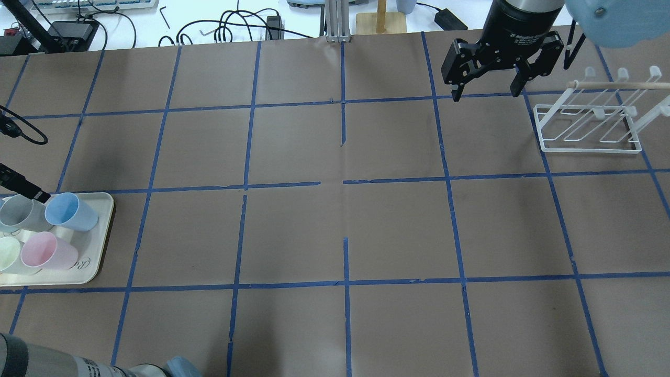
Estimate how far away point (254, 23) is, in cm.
121.5
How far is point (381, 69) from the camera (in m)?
1.022
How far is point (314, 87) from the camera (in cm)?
100.5
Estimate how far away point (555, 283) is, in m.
0.767
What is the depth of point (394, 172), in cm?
89.0
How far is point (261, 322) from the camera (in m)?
0.761
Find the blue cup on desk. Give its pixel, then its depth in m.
(405, 7), 1.179 m
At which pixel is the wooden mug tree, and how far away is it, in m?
(380, 21), 1.144 m
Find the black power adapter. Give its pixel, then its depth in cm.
(445, 19), 116.2 cm
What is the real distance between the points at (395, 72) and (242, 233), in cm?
59.4
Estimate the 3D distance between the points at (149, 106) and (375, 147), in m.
0.636
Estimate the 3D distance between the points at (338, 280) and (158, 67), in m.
0.817
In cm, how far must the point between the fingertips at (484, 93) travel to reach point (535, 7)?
18.6
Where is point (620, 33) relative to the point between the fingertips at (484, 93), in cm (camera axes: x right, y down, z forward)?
-1.6, 3.0, -29.3
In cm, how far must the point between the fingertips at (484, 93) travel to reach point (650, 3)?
31.7
